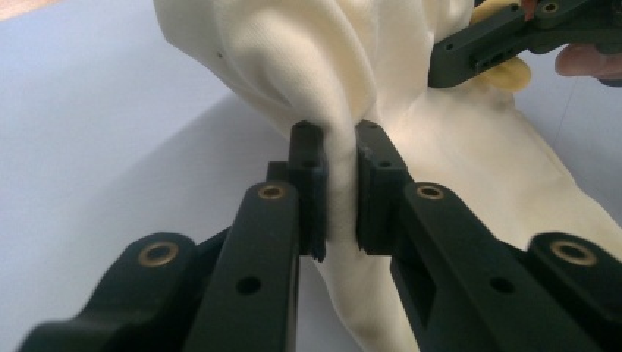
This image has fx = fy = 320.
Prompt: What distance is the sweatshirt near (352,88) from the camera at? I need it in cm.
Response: The sweatshirt near (352,88) sits about 10.1 cm away.

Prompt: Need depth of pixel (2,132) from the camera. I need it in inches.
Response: 5.8 in.

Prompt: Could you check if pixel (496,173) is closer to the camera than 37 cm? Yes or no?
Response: yes

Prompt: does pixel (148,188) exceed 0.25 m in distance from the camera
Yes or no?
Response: no

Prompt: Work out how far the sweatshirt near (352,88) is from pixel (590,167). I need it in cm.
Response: Around 24.9 cm.

